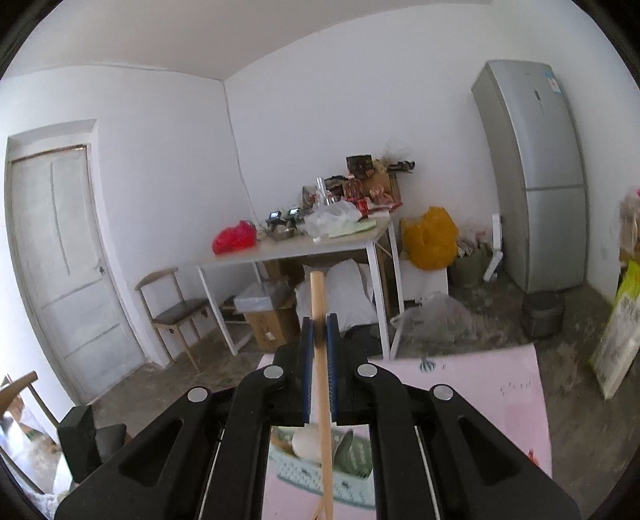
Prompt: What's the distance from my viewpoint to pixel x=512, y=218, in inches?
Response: about 54in

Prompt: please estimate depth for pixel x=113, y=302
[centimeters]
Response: about 146cm

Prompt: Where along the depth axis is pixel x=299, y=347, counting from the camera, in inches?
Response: about 4in

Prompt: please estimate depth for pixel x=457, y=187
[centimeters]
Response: about 172cm

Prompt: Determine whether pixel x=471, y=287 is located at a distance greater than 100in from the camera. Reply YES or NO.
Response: NO

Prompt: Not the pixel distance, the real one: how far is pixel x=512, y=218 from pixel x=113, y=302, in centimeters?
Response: about 312cm

